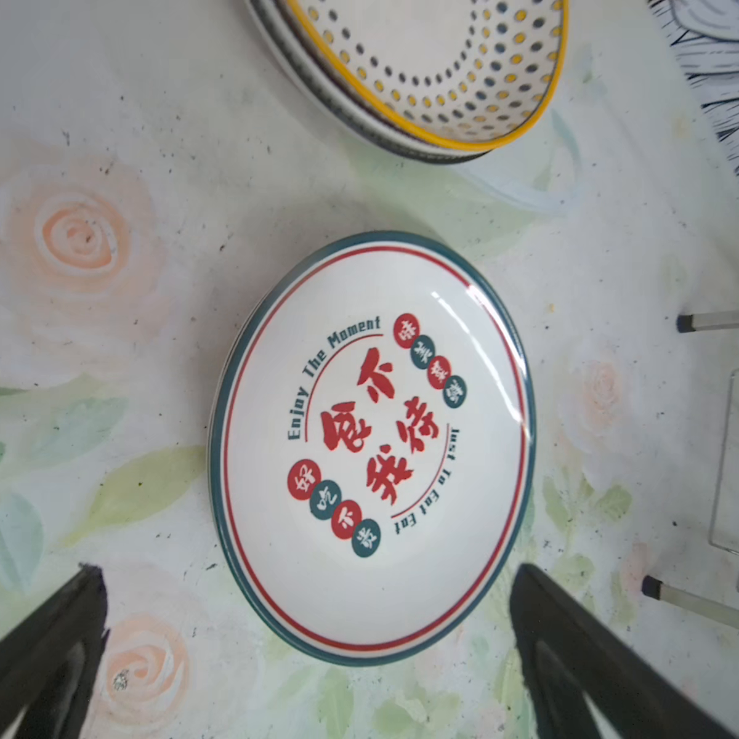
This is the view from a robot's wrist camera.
> Which horizontal side of the yellow-rimmed dotted plate seen at (438, 69) does the robot's hand occupy in the photo?
left
> Moving left or right — which one takes the gripper toward the red-character plate seen at (367, 448)?
right
> If the red-character plate seen at (367, 448) is your reference, is the yellow-rimmed dotted plate seen at (438, 69) up or down in this image?
up
